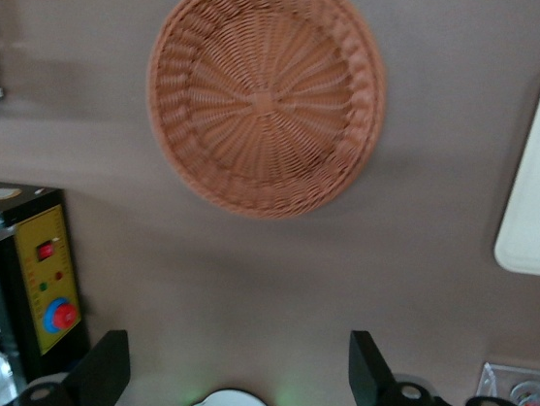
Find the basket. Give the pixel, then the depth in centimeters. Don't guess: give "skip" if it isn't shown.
column 266, row 92, 49.9 cm
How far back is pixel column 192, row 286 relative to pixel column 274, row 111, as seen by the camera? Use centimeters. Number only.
12.8
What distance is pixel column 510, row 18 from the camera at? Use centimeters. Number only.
42.8
